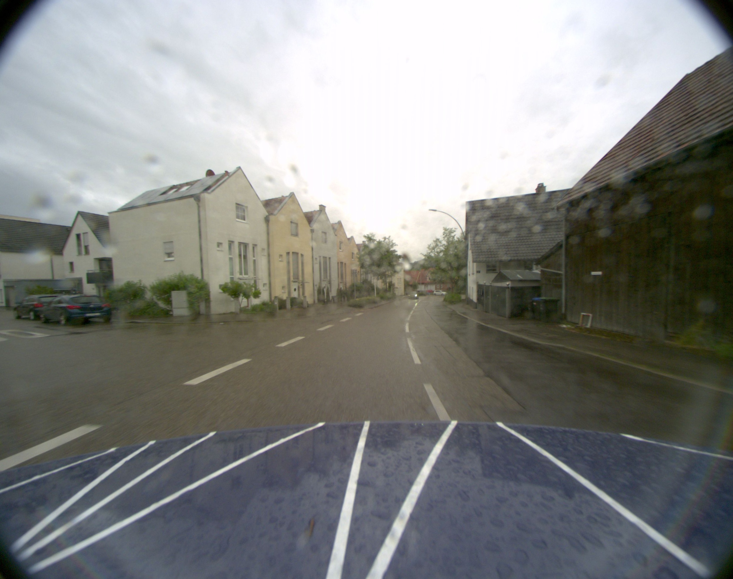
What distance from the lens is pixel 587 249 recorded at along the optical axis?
964 cm

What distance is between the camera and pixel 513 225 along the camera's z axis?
20175mm

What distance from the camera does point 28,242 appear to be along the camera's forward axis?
28.4m

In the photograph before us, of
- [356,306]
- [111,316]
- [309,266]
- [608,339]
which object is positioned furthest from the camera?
[309,266]

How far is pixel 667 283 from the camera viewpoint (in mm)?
6854

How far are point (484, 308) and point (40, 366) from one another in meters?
19.4

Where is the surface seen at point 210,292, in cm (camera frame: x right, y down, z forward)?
(-982, 3, 1601)

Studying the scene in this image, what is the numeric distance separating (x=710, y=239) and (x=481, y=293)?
12080 mm

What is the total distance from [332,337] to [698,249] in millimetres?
10063

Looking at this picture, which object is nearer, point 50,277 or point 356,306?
point 356,306

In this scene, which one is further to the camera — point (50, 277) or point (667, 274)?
point (50, 277)

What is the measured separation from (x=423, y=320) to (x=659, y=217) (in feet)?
32.1

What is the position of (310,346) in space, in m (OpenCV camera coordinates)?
(-1.77, 1.67, 7.96)

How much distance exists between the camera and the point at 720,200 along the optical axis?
5.66m

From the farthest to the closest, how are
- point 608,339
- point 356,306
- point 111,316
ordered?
point 356,306
point 111,316
point 608,339

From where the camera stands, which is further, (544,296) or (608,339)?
(544,296)

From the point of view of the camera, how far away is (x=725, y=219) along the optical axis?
18.4 ft

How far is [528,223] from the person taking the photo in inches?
781

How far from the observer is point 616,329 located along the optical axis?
8396 millimetres

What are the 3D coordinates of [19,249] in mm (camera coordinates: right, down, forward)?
(-36779, -4536, 27200)

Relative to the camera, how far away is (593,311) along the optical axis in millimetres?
9469

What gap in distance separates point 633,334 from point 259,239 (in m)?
20.9

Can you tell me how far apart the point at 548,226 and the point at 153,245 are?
92.7 feet
